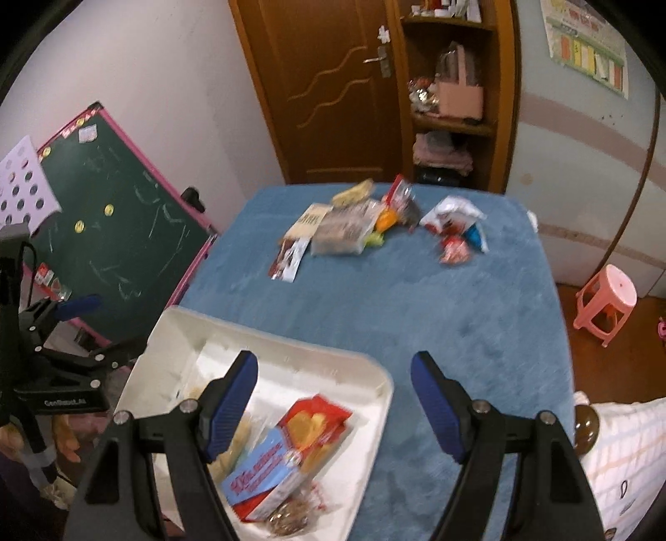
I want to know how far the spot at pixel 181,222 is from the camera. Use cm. about 68.5 cm
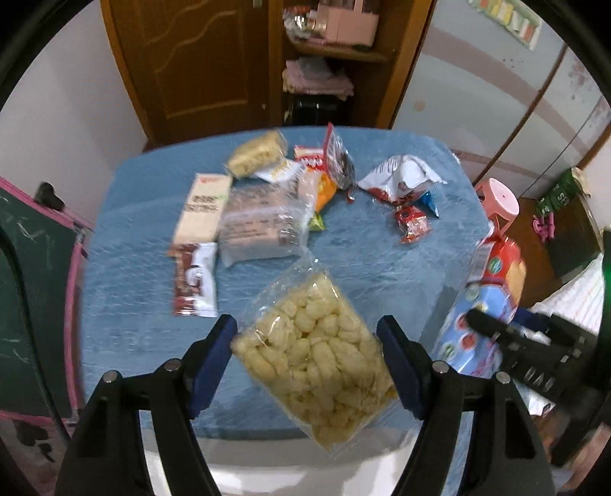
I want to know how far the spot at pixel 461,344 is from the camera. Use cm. about 15.9 cm
